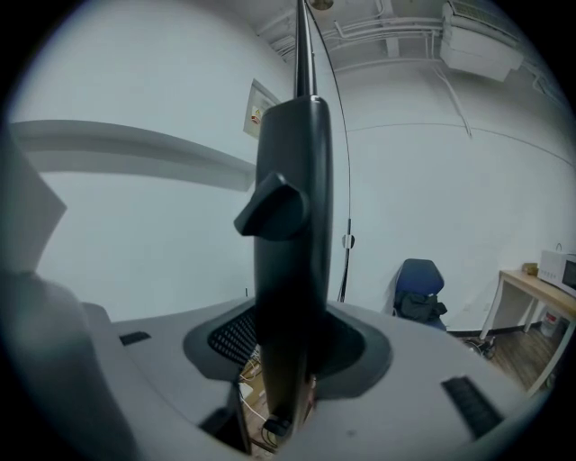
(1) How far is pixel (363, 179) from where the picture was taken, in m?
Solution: 1.250 m
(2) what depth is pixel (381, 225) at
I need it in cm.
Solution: 117.0 cm
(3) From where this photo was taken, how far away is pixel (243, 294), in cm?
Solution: 102.0 cm
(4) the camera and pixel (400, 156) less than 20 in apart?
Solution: nope
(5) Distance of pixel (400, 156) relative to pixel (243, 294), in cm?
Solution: 194.7 cm
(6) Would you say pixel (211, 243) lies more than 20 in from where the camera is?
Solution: yep
